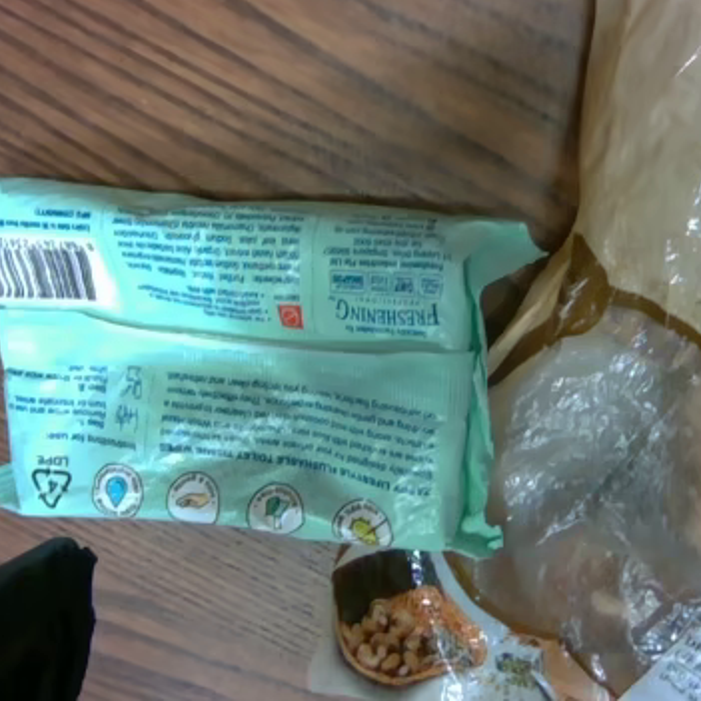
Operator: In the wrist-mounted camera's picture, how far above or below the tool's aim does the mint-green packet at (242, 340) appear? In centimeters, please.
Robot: Jog 1.5 centimeters up.
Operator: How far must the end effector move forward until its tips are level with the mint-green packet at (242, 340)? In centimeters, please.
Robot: About 4.9 centimeters, forward only.
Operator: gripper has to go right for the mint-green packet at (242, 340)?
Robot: No
